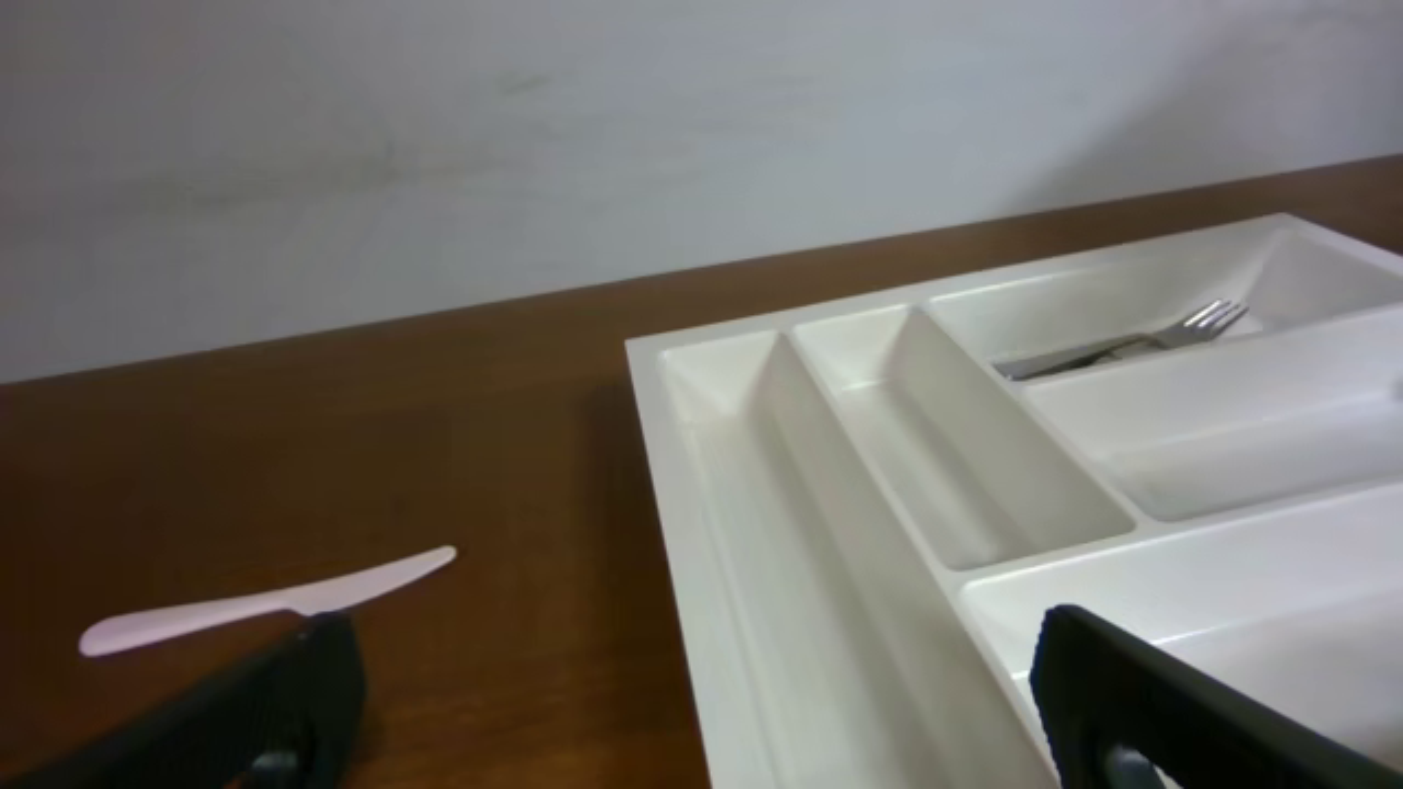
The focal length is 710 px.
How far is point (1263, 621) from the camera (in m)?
0.273
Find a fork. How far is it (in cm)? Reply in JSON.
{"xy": [1215, 316], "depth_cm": 45.2}
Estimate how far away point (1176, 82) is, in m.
0.592
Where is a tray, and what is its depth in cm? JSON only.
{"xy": [825, 430], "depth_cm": 35.0}
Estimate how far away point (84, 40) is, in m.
0.491
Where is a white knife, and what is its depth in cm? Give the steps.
Pixel: (139, 627)
Endpoints: (78, 644), (441, 567)
Span in pixels = √((441 − 78)² + (644 − 567)²) = 371 px
Actual span ≈ 17.1 cm
Depth = focal length × actual span ÷ span in pixels = 710 × 17.1 ÷ 371 = 32.7 cm
